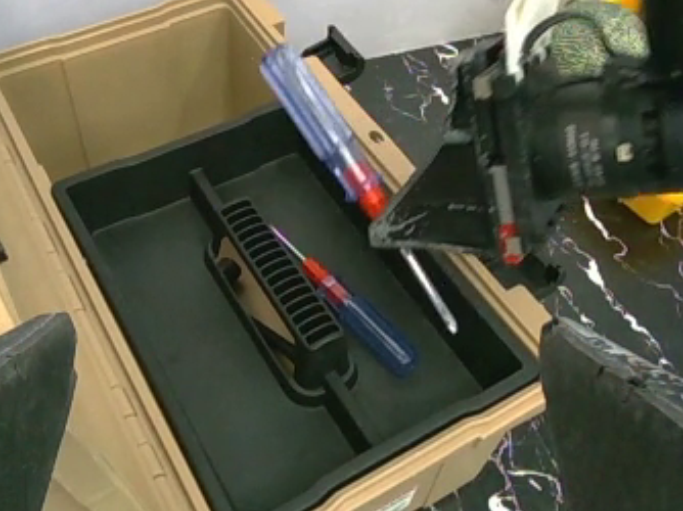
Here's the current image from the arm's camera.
Which has more distance from the camera: pixel <68, 387> or the held screwdriver at pixel <315, 115>? Reply in plain English.
=> Looking at the held screwdriver at pixel <315, 115> and pixel <68, 387>, the one further back is the held screwdriver at pixel <315, 115>.
How far off is pixel <140, 66> from whoever took this picture in centimeters? Reply in plain English.
=> The estimated depth of pixel <140, 66> from the camera is 67.2 cm.
How far into the scene is pixel <389, 370>, counting from the camera in centimeters? Reply in plain English.
=> The distance from the camera to pixel <389, 370> comes out to 51.7 cm.
Estimate the distance from the camera to pixel <303, 154>. (in centimeters) Reply in plain English.
=> Pixel <303, 154> is at a depth of 62.2 cm.
